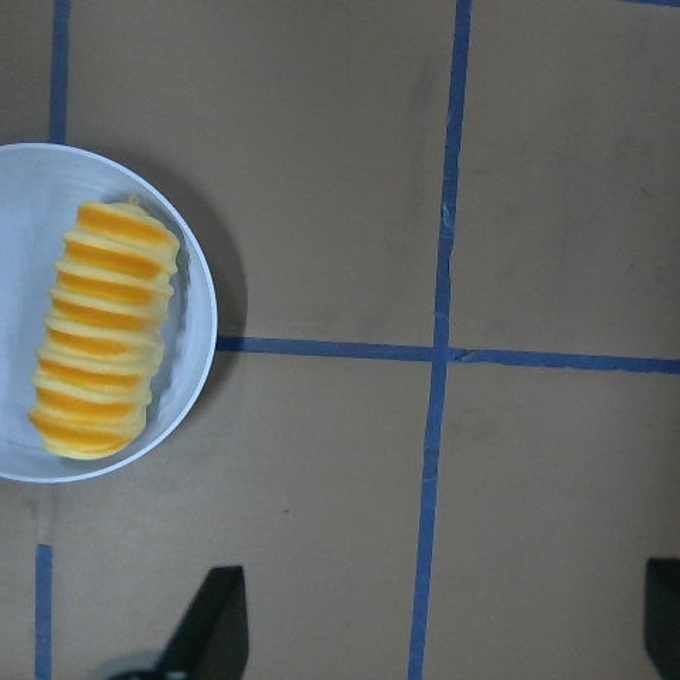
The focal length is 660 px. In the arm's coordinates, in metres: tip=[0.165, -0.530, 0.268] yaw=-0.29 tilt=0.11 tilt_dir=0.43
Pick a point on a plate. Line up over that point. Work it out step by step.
Plate: pixel (7, 199)
Going straight down, the gripper lands at: (378, 411)
Error right in the image: about -0.224 m
Error up in the image: about 0.139 m
Image right, in the arm's axes = (cos(yaw), sin(yaw)) = (cos(-0.29), sin(-0.29)) = (0.958, -0.286)
Image up, in the arm's axes = (-sin(yaw), cos(yaw)) = (0.286, 0.958)
Move = error right * image right + error up * image up = -0.224 * (0.958, -0.286) + 0.139 * (0.286, 0.958) = (-0.175, 0.197) m
Goal = tip + move = (0.165, -0.530) + (-0.175, 0.197) = (-0.010, -0.333) m
Length of the move = sqrt((-0.175)^2 + 0.197^2) = 0.264 m
Lined up before moving (within 0.02 m)? 0.264 >= 0.02, so no
